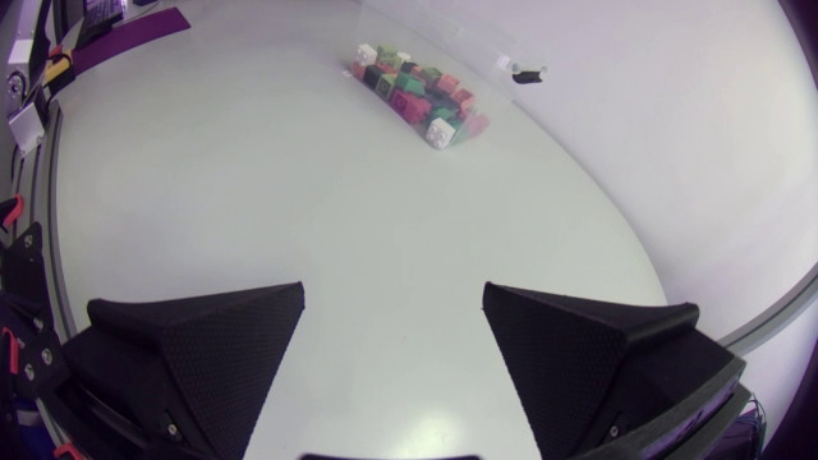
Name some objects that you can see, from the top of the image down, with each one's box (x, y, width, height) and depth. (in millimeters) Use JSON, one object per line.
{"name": "clear plastic container", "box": [350, 0, 166, 150], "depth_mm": 332}
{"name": "white cube", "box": [355, 43, 22, 25], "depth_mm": 418}
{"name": "green cube", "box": [376, 45, 21, 23], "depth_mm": 386}
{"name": "green cube", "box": [421, 66, 21, 18], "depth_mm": 354}
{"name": "green cube", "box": [395, 72, 29, 24], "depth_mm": 389}
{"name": "green cube", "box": [374, 74, 22, 26], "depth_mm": 423}
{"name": "red cube", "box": [436, 74, 24, 21], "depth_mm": 341}
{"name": "red cube", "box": [451, 88, 23, 23], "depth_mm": 338}
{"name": "red cube", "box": [390, 88, 23, 28], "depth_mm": 419}
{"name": "red cube", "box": [403, 95, 29, 29], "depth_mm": 404}
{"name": "white cube", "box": [426, 118, 30, 32], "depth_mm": 396}

